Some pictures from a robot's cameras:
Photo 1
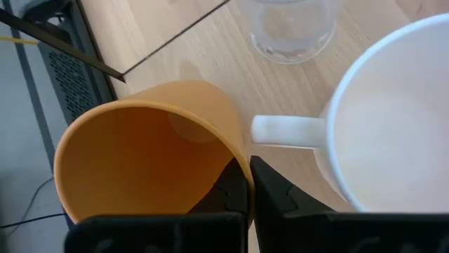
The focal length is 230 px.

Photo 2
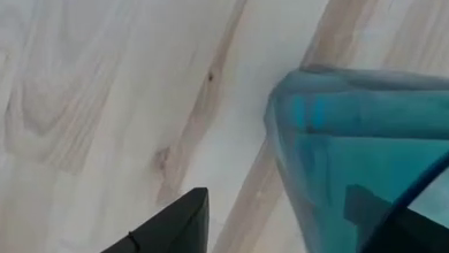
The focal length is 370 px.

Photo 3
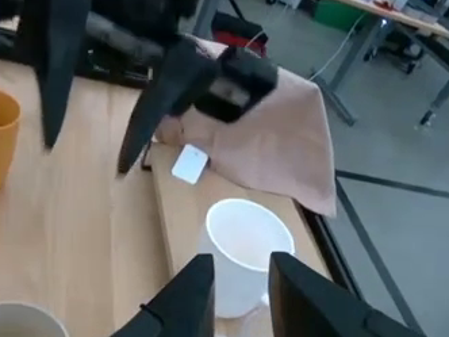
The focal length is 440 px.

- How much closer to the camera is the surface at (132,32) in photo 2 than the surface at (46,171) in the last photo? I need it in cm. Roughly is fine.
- 33 centimeters
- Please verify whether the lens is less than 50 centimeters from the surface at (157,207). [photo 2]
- Yes
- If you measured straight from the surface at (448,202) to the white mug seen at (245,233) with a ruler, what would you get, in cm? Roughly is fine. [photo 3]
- 276 centimeters
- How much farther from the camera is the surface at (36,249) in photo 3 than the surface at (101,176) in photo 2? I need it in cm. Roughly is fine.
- 22 centimeters
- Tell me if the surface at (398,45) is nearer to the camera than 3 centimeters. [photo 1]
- No
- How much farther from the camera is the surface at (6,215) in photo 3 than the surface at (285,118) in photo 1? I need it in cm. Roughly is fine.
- 35 centimeters
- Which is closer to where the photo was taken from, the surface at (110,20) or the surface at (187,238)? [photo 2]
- The surface at (187,238)
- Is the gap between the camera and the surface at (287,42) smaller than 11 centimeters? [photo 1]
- No
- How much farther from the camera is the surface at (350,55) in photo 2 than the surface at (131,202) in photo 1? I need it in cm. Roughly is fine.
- 10 centimeters
